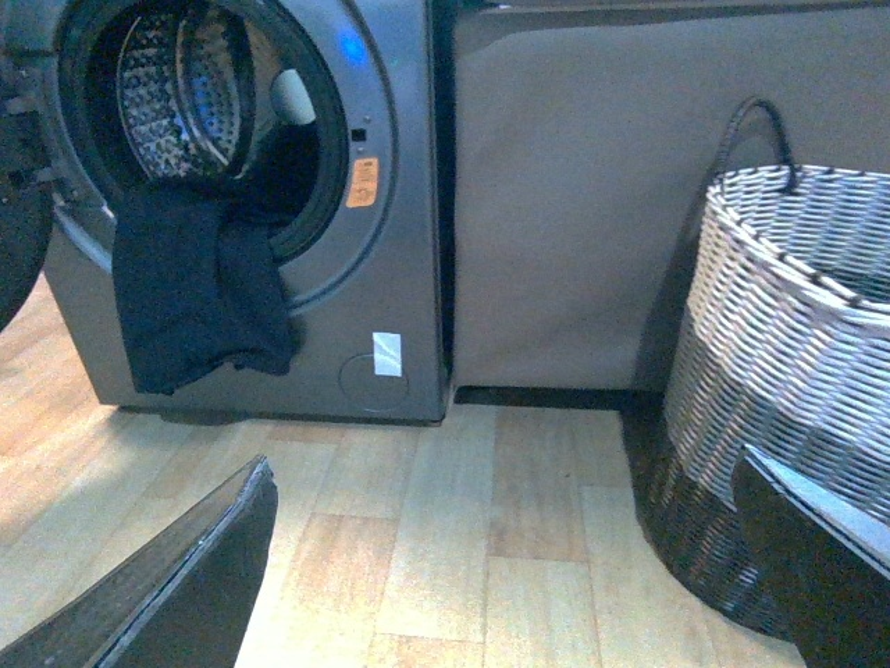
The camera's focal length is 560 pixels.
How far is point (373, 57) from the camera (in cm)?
62.9
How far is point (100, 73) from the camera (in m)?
0.73
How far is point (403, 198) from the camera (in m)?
0.71
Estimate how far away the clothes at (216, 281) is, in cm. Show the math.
True size ≈ 23.7 cm
Endpoints: (116, 299), (279, 270)
Size in pixels = √((279 − 116)² + (299 − 270)²) = 166 px
Depth = focal length × true size ÷ size in pixels = 560 × 23.7 ÷ 166 = 80.0 cm
